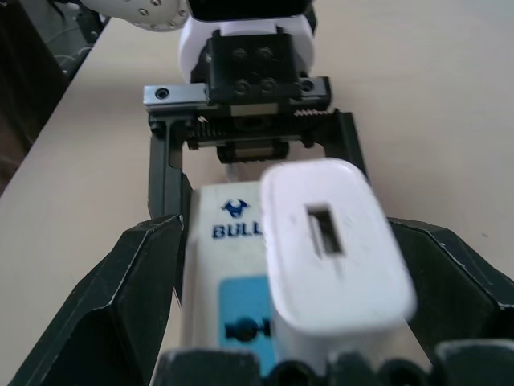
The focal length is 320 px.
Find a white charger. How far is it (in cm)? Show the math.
Pixel: (341, 289)
Endpoints: (267, 271), (402, 259)
Apparent size = √((402 - 267)² + (271 - 259)²) = 136 px
Real size ≈ 3.0 cm
Distance = focal length × real size / apparent size = 320 × 3.0 / 136 = 7.1 cm
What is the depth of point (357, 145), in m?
0.136
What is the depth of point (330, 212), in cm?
7.7
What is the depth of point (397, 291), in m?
0.065
